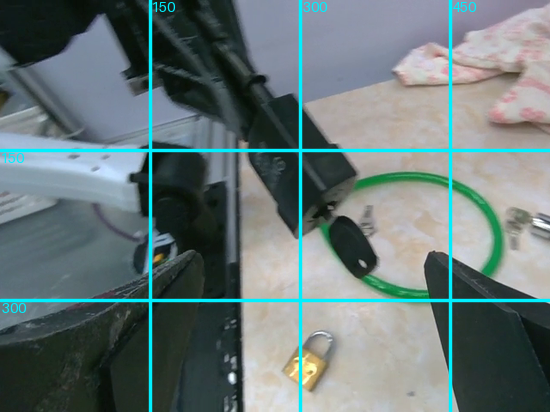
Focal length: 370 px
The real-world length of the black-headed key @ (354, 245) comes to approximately 2.8 cm.
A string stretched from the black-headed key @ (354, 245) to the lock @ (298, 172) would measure 4.0 cm.
